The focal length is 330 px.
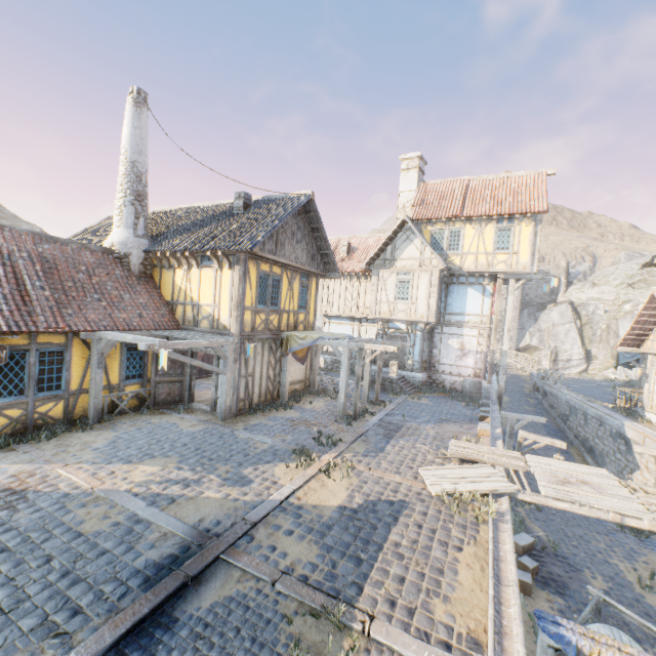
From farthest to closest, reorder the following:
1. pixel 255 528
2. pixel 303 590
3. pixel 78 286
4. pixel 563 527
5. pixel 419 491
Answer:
pixel 563 527
pixel 78 286
pixel 419 491
pixel 255 528
pixel 303 590

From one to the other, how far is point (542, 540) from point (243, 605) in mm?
11708

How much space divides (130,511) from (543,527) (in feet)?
45.3

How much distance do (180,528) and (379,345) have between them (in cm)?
828

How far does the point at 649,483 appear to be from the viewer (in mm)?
13070

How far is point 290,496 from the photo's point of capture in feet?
23.2

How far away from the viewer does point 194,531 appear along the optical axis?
5738 millimetres

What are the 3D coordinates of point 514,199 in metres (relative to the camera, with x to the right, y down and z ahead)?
(10.11, -6.99, 17.83)

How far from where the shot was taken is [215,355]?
11.9 m

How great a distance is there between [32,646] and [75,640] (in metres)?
0.42

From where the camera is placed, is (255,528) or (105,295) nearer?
(255,528)

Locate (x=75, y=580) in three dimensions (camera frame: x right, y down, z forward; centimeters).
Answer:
(-352, 352, 457)

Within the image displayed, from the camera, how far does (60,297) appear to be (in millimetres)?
9898

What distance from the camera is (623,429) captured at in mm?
14789

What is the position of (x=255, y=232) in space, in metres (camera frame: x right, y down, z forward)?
(-2.54, -3.36, 11.51)

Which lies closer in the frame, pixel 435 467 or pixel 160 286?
pixel 435 467

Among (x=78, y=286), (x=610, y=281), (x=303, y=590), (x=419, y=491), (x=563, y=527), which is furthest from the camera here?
(x=610, y=281)

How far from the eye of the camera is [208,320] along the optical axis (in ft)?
39.7

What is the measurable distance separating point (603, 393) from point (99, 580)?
29.2m

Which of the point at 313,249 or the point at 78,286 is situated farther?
the point at 313,249

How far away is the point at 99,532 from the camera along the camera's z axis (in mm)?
5543

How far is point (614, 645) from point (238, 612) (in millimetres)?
5159

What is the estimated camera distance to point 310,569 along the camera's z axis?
5.11 metres
